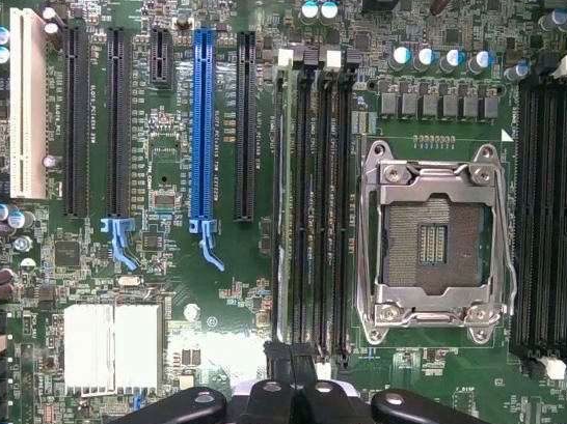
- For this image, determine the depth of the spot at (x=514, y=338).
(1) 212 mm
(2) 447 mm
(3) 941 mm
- 1
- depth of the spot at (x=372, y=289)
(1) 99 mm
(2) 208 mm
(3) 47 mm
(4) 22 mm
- 2
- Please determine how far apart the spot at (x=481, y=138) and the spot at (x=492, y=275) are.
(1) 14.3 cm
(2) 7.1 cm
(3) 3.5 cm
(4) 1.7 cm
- 2
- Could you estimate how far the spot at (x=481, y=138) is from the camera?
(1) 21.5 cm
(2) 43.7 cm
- 1
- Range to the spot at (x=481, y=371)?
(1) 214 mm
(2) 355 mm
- 1
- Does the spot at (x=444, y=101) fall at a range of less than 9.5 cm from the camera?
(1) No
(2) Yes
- 1
